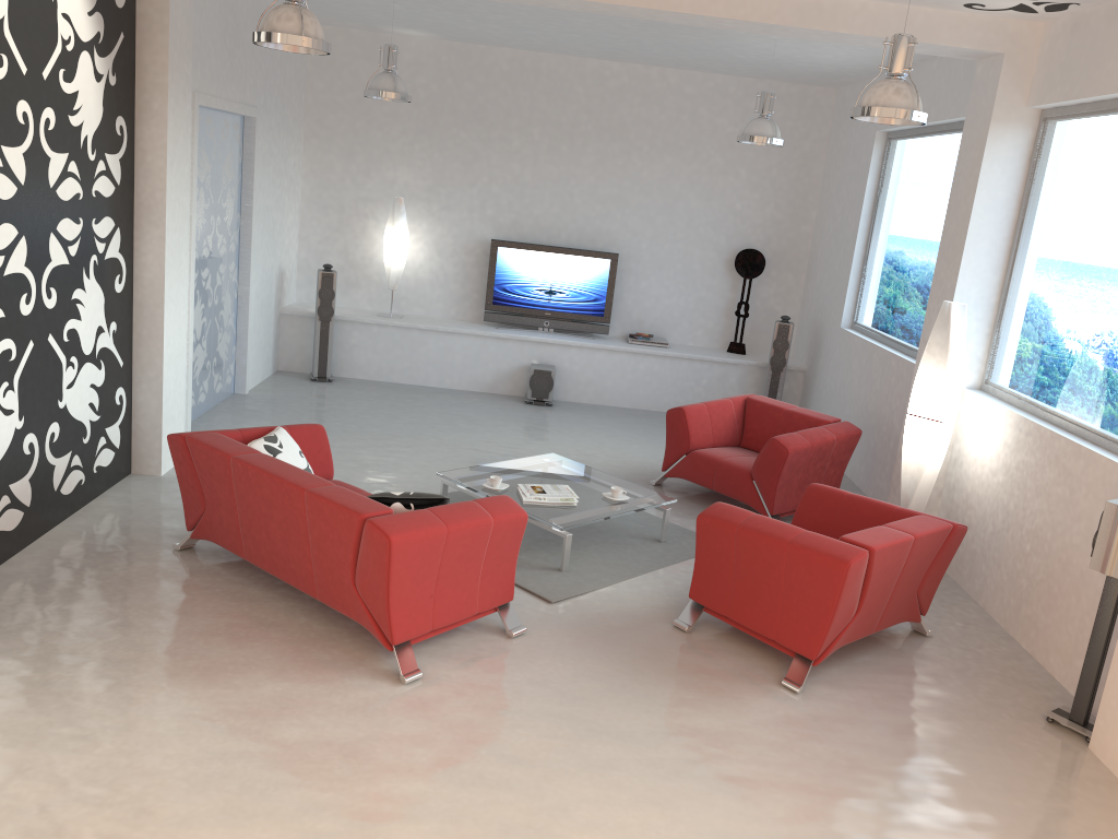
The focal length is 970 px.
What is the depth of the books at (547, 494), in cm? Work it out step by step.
Edge pixels: (519, 494), (577, 495)
True span: about 36.7 cm
Span in pixels = sqrt((577 - 519)^2 + (495 - 494)^2) = 58 px
Distance from the camera = focal length * true span / span in pixels = 970 * 36.7 / 58 = 613.8 cm
